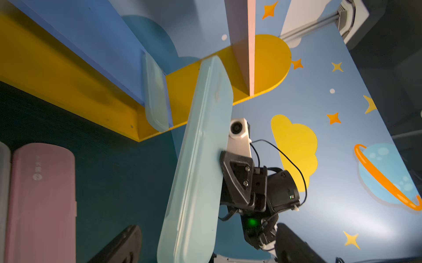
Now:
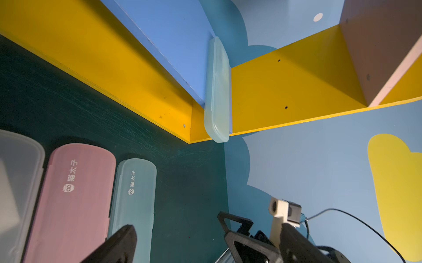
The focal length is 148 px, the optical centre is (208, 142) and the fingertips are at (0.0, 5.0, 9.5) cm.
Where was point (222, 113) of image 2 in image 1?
[159, 109]
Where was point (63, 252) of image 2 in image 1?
[39, 228]
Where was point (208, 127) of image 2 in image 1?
[150, 120]
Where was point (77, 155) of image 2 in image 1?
[40, 151]
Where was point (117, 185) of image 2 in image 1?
[77, 176]
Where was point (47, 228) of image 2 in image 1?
[22, 210]
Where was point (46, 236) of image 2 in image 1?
[23, 215]
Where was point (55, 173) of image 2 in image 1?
[23, 166]
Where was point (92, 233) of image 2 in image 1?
[63, 213]
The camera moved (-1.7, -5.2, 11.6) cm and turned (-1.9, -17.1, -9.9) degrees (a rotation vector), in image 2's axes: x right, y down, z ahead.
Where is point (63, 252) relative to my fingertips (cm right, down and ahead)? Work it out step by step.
In image 1: (39, 228)
Lens distortion: small
Without the rotation = (39, 228) rotated by (1.9, 17.1, 9.9) degrees = (110, 183)
Disparity in y = 183 − 252 = -69 px
Pixels from centre = 183 − 142 = 41 px
Depth = (focal length × move down − pixels from centre × move ahead) / disparity = (148 × (-5.2) − 41 × 11.6) / (-69) = (-769.6 − 475.6) / (-69) = -1245.2 / (-69) = 18.0 cm
Right of the camera ≈ -17.8 cm
Down from the camera ≈ 12.4 cm
From the fingertips = (right, down, depth) − fingertips = (-17.8, 12.4, 18.0) − (0.0, 5.0, 9.5) = (-17.8, 7.4, 8.5) cm
Between the fingers? no
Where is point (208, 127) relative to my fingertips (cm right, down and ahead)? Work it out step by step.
In image 1: (150, 120)
Lens distortion: small
Without the rotation = (150, 120) rotated by (1.9, 17.1, 9.9) degrees = (201, 111)
Disparity in y = 111 − 127 = -16 px
Pixels from centre = 111 − 142 = -31 px
Depth = (focal length × move down − pixels from centre × move ahead) / disparity = (148 × (-5.2) − (-31) × 11.6) / (-16) = (-769.6 − (-359.6)) / (-16) = -410 / (-16) = 25.6 cm
Right of the camera = (x − centre x) × depth / focal length = (208 − 208) × 25.6 / 148 = 0.0 cm
Down from the camera = (y − centre y) × depth / focal length = (127 − 142) × 25.6 / 148 = -2.6 cm
From the fingertips = (right, down, depth) − fingertips = (0.0, -2.6, 25.6) − (0.0, 5.0, 9.5) = (0.0, -7.6, 16.1) cm
Between the fingers? no
